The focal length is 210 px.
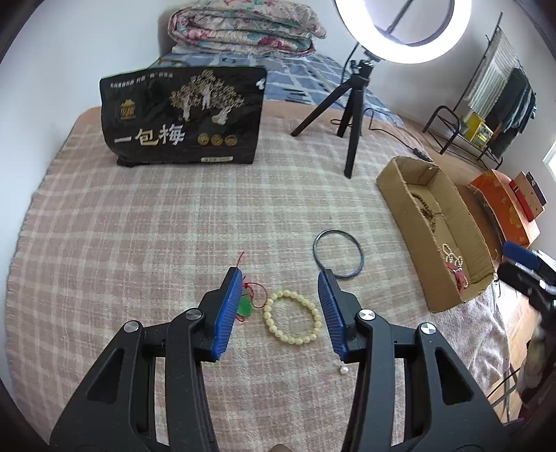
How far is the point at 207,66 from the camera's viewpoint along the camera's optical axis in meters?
0.20

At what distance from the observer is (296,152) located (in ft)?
1.19

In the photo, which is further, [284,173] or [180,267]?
[284,173]

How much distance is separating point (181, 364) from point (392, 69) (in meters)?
2.04

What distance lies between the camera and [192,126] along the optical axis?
25.4 centimetres

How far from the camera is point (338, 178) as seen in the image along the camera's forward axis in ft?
1.13

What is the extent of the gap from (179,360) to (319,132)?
1.471 feet

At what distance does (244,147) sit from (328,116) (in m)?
0.29

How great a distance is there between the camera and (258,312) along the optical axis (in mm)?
203

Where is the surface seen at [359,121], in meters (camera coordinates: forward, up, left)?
(0.310, 0.162, -0.134)

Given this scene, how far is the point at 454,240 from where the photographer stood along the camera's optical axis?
12.80 inches

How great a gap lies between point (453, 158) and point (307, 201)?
210.0 centimetres

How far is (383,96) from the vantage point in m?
1.52

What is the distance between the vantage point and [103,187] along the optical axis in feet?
0.78

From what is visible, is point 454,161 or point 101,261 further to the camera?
point 454,161

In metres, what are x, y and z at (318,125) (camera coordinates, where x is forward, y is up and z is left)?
(0.439, 0.209, -0.089)

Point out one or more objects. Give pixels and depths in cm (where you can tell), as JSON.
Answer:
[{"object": "dark bangle", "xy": [361, 256]}, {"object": "cream bead bracelet", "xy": [293, 340]}, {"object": "black snack bag", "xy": [181, 118], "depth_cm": 24.4}, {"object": "small pearl", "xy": [344, 370], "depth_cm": 17.9}]

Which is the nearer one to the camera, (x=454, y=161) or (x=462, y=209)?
(x=462, y=209)
